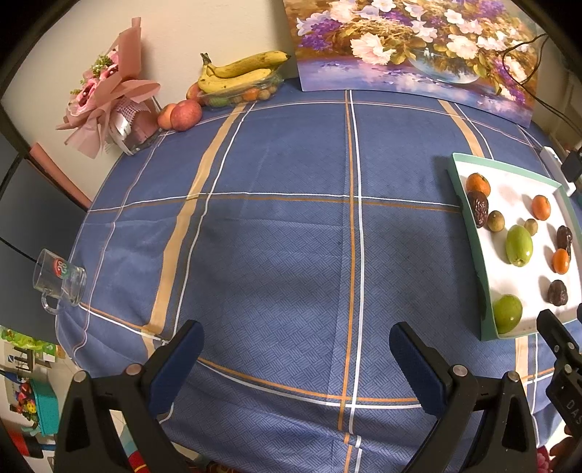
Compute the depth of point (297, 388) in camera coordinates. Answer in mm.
around 174 mm

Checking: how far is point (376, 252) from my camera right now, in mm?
around 215 mm

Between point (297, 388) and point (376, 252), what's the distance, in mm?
around 151 mm

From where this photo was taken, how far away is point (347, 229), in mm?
around 231 mm

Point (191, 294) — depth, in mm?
around 235 mm

